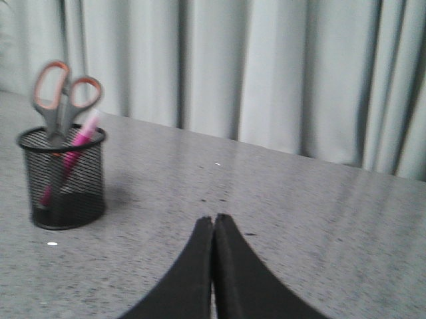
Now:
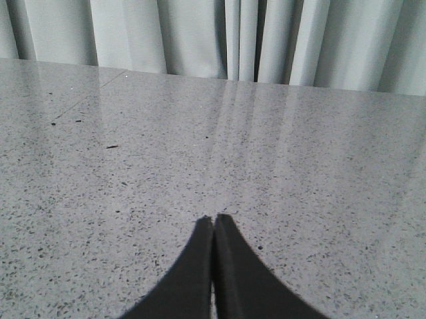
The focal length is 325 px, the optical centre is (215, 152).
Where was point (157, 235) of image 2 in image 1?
out of view
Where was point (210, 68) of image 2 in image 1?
[344, 153]
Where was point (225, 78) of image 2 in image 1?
[360, 166]
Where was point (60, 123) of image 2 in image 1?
[208, 201]
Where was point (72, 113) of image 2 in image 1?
[217, 191]
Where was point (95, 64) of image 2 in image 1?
[236, 138]
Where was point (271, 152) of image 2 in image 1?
[414, 275]
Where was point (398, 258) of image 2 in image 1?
out of view
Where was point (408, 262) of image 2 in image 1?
out of view
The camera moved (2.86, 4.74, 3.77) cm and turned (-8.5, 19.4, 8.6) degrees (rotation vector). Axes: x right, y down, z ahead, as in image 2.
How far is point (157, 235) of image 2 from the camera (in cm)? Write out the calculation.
Same point in image 1: out of view, so can't triangulate
Depth by eye ≈ 22.6 cm
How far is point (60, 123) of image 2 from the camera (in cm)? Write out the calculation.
Same point in image 1: (208, 201)
Lens distortion: small
Without the rotation = (208, 201) rotated by (8.5, -19.4, -8.6) degrees = (98, 163)
Disparity in y = 163 − 123 = 40 px
Pixels from centre = 163 − 152 = 11 px
Depth = (focal length × move down − pixels from centre × move ahead) ÷ disparity = (325 × 4.74 − 11 × 3.77) ÷ 40 = (1540.5 − 41.47) ÷ 40 = 1499.03 ÷ 40 = 37.5 cm
